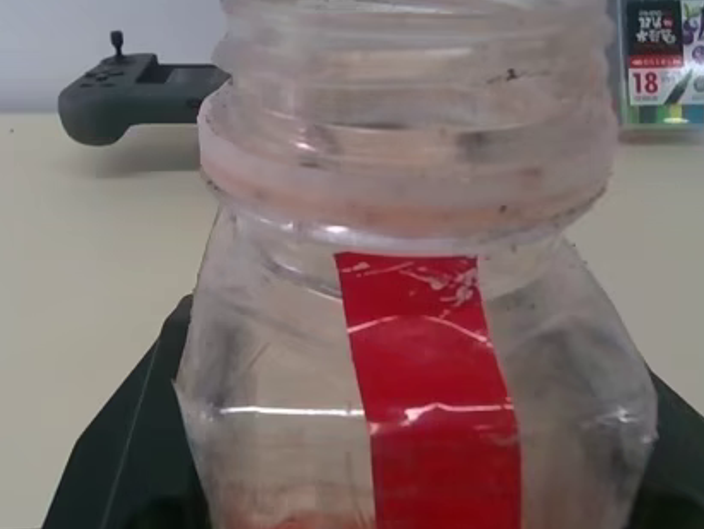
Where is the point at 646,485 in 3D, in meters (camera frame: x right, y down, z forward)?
(0.028, 0.021, 0.066)

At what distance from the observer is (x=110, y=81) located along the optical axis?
396 mm

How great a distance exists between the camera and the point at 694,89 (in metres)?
0.492

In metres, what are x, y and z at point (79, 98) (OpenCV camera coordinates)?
(-0.158, -0.097, 0.382)

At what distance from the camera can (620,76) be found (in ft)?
1.601

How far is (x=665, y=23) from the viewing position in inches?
19.22

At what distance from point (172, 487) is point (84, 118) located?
0.367 metres

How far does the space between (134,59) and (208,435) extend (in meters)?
0.424

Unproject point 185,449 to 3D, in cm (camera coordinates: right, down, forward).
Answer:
(-1.6, 1.7, 6.3)

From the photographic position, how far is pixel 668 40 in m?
0.488

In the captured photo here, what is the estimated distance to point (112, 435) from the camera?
6.6 centimetres

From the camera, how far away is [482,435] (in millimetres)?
60

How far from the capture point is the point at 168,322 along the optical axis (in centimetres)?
7.3

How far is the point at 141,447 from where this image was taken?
64mm
